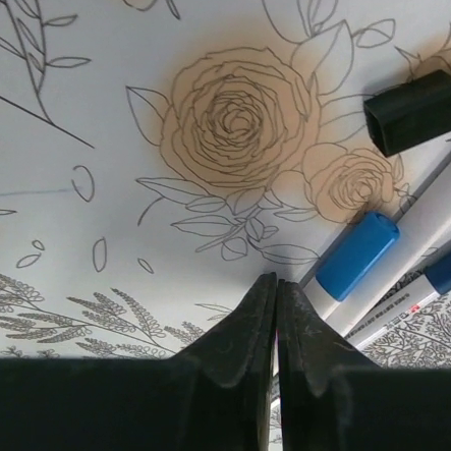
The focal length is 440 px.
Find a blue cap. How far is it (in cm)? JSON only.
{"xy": [374, 235], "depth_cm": 13.8}
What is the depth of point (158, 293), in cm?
14.3
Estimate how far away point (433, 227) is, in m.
0.139
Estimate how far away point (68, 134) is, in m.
0.105
